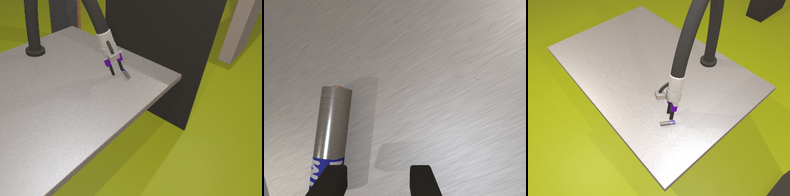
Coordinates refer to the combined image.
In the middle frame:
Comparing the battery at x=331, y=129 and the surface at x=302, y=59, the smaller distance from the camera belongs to the battery at x=331, y=129.
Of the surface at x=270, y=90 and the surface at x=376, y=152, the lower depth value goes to the surface at x=376, y=152.
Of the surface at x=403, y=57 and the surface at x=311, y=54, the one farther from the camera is the surface at x=311, y=54.
